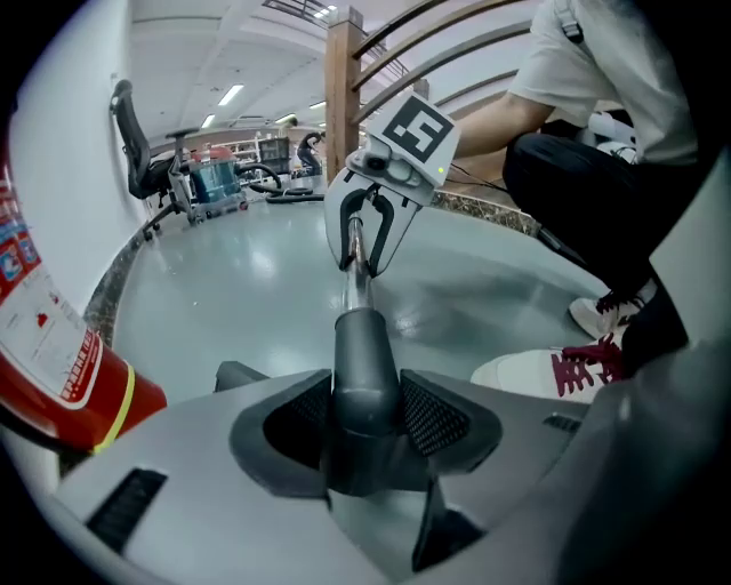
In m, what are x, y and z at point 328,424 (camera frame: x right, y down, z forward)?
(-0.020, 0.075, 0.080)

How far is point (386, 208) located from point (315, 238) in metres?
0.39

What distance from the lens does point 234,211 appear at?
36.42 inches

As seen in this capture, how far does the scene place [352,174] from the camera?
174 millimetres

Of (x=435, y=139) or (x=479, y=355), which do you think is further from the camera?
(x=479, y=355)

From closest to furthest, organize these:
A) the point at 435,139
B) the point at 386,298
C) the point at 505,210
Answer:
the point at 435,139 → the point at 386,298 → the point at 505,210

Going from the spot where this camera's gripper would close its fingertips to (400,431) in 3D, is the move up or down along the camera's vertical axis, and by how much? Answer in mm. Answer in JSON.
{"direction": "down", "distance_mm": 25}

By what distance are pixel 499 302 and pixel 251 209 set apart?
1294 millimetres

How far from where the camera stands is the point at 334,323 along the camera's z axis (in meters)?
0.26

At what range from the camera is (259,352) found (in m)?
0.22

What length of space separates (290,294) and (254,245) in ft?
1.05

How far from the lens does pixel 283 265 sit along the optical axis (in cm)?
39.6

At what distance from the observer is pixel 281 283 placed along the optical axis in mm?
339

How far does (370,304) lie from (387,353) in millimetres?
38

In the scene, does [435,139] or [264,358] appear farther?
[264,358]

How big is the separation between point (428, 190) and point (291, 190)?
4.331 ft

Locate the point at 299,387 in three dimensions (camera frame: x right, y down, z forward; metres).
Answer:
(-0.029, 0.044, 0.067)

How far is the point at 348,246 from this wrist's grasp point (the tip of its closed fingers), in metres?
0.15

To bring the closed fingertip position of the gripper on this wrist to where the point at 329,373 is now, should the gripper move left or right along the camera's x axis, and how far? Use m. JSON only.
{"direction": "left", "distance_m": 0.028}

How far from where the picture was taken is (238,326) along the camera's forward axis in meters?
0.25

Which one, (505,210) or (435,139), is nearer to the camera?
(435,139)

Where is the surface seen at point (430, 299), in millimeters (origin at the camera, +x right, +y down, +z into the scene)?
(122, 21, 312)

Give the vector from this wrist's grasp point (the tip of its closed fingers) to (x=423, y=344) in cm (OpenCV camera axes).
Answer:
(7.6, 2.8, 12.6)

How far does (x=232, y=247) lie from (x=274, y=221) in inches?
10.44

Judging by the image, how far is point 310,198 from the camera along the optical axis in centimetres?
97.4

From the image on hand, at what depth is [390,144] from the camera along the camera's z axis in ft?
0.46

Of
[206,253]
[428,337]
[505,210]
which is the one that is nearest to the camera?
[428,337]
